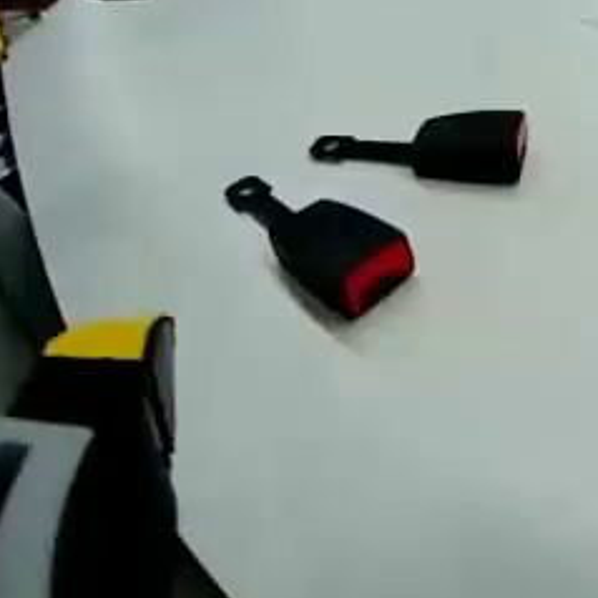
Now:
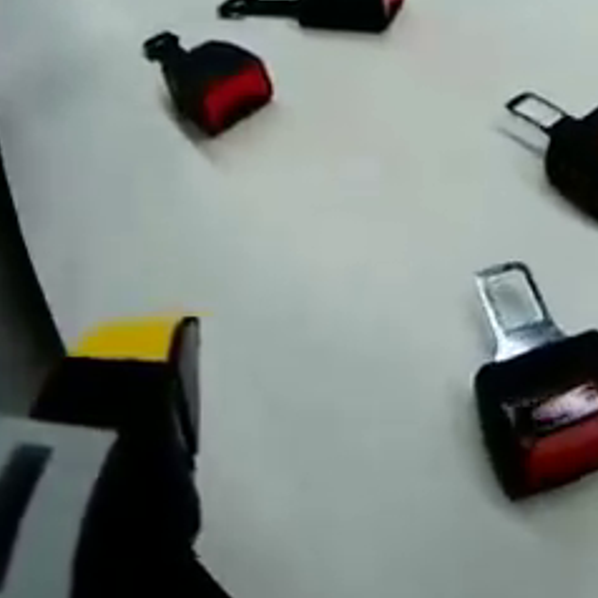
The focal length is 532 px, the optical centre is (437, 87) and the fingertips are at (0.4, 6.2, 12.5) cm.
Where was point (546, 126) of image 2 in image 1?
out of view
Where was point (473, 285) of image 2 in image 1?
out of view
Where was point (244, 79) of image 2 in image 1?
[388, 256]
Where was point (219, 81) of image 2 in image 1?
[361, 261]
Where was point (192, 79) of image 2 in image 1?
[314, 250]
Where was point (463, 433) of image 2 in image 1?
out of view
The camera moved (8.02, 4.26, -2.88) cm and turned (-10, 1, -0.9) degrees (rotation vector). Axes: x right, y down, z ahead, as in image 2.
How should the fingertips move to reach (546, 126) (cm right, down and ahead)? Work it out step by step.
Match in image 1: out of view, so can't triangulate
Depth by eye ≈ 26.0 cm
Right of the camera = (x - centre x) * depth / focal length = (546 - 437) * 26.0 / 532 = 5.3 cm
Down from the camera = (y - centre y) * depth / focal length = (126 - 87) * 26.0 / 532 = 1.9 cm
From the fingertips = (right, down, depth) - fingertips = (5.3, 1.9, 26.0) - (0.4, 6.2, 12.5) = (4.9, -4.3, 13.5) cm
Would the fingertips close on that exact spot? no
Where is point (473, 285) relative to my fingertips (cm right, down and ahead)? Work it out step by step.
Match in image 1: out of view, so can't triangulate
Depth by eye ≈ 20.7 cm
Right of the camera ≈ 1.5 cm
Down from the camera ≈ 8.1 cm
From the fingertips = (right, down, depth) - fingertips = (1.5, 8.1, 20.7) - (0.4, 6.2, 12.5) = (1.1, 1.9, 8.2) cm
Would the fingertips close on that exact spot? no
